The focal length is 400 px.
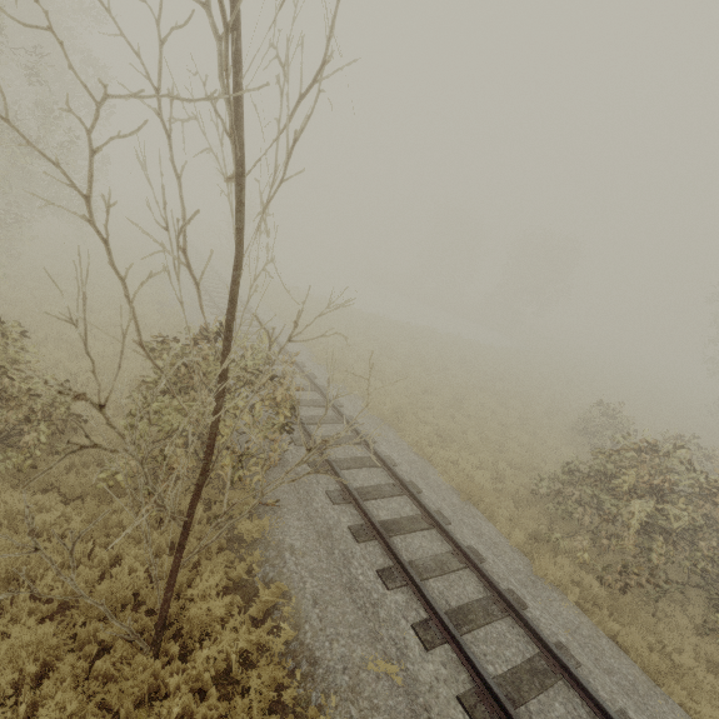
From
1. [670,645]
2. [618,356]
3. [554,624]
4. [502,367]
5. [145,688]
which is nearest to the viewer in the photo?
[145,688]

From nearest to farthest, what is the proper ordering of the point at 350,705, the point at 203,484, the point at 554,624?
the point at 203,484 → the point at 350,705 → the point at 554,624

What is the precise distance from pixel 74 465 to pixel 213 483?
8.81 ft

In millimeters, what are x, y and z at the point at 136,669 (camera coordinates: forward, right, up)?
(4818, -2800, -3900)

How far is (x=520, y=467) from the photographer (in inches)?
522

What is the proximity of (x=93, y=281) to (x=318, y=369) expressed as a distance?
1149cm

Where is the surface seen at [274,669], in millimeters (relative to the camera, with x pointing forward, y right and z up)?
(5210, -1143, -4158)

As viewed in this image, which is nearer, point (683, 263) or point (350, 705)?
point (350, 705)

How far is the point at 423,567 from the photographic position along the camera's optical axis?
7.30m

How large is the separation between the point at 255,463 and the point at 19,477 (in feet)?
13.6

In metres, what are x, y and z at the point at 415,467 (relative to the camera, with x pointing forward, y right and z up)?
(10.98, 1.53, -2.96)

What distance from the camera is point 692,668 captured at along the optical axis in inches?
292

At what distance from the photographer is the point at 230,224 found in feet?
101

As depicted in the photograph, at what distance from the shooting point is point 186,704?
4.67m

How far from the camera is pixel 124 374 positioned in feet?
35.3

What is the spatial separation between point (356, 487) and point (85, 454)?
572cm

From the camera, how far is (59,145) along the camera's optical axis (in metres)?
12.2

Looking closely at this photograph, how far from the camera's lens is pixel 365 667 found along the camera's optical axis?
5471 millimetres

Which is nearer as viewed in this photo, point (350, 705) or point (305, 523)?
point (350, 705)

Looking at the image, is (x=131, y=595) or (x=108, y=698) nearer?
(x=108, y=698)

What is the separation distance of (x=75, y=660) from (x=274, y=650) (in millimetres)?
2489
